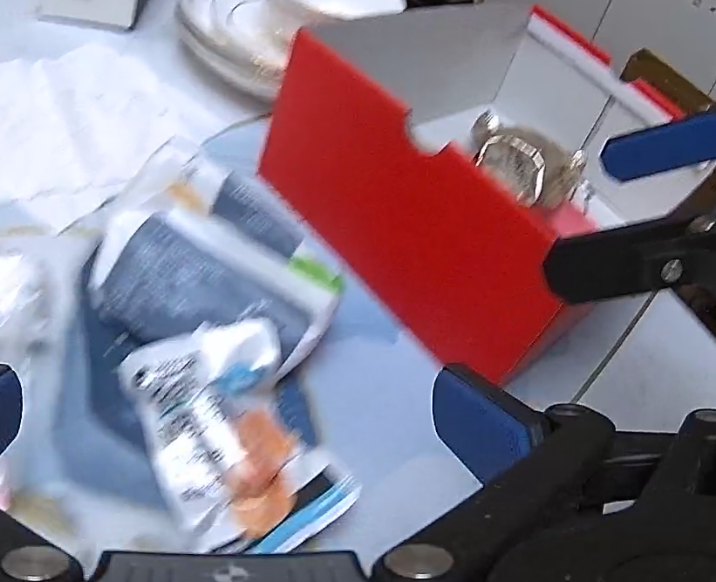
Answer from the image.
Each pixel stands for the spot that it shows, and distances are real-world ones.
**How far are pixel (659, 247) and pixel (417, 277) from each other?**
~20.1 cm

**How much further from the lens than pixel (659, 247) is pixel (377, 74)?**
~27.4 cm

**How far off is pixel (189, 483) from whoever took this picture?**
~26.1 cm

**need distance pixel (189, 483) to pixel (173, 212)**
~12.5 cm

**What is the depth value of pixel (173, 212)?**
~29.6 cm

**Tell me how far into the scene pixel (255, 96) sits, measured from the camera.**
~47.1 cm

